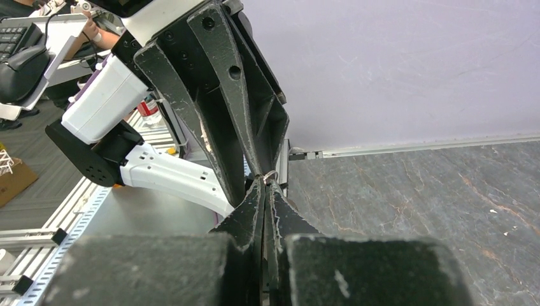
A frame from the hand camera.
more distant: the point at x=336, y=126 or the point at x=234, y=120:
point at x=336, y=126
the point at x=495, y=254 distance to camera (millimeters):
442
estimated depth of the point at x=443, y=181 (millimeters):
569
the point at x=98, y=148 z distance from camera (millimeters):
410
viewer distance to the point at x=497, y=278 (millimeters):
416
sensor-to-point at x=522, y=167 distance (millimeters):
562
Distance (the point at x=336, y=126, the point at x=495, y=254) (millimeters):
409
